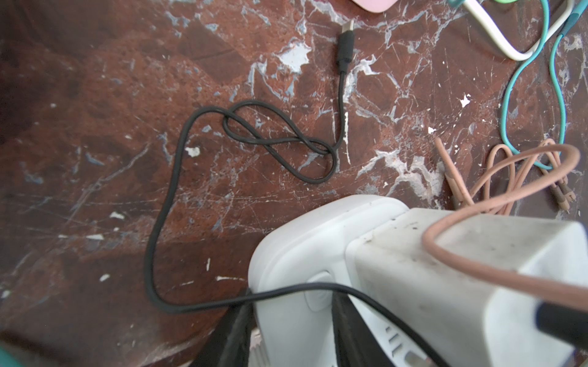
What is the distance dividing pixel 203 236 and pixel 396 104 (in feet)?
0.50

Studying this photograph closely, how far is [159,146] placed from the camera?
99 millimetres

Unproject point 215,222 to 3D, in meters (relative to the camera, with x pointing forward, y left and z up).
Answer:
(0.108, 0.040, -0.019)

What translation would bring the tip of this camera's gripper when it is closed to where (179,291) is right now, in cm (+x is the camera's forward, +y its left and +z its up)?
(0.8, 5.5, 0.0)

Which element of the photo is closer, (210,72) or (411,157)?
(210,72)

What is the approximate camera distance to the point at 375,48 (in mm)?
144

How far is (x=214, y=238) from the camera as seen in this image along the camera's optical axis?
0.11 m

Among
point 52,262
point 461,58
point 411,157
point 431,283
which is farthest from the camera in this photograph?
point 461,58

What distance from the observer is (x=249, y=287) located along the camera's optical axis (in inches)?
3.67

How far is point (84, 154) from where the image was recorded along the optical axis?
0.292 ft

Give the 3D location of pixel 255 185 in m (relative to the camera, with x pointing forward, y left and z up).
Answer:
(0.115, 0.021, -0.001)

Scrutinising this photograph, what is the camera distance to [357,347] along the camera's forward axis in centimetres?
6.2

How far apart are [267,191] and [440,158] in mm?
146

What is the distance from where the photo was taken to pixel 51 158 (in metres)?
0.09

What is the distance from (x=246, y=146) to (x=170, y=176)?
0.04 m

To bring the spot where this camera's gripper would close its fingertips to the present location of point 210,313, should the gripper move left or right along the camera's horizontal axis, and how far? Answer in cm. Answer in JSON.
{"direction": "left", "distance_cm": 4.2}

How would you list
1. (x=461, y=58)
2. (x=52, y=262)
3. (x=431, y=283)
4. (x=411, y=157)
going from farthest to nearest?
(x=461, y=58), (x=411, y=157), (x=52, y=262), (x=431, y=283)

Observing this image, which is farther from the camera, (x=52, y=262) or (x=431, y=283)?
(x=52, y=262)

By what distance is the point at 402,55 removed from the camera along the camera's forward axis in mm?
153

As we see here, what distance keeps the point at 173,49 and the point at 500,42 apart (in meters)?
0.26

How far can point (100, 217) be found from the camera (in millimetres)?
91

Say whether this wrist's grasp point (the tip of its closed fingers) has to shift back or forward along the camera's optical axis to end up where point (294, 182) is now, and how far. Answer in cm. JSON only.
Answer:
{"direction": "forward", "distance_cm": 2.9}

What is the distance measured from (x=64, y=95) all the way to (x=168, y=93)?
0.04m

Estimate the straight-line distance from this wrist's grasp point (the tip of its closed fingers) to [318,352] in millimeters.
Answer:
25

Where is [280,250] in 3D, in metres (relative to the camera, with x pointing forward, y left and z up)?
(0.090, 0.005, -0.028)

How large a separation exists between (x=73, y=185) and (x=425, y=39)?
0.24 meters

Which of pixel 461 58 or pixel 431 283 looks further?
pixel 461 58
